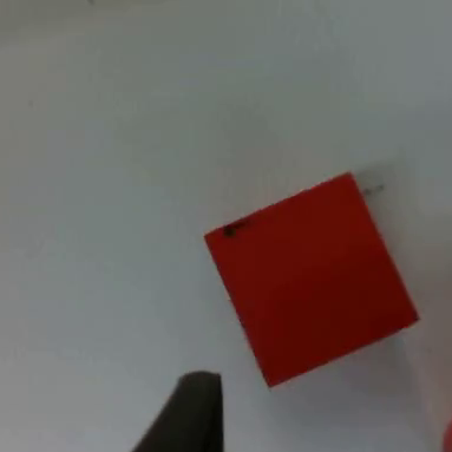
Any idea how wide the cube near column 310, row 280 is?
Around 5.0 cm, I'd say.
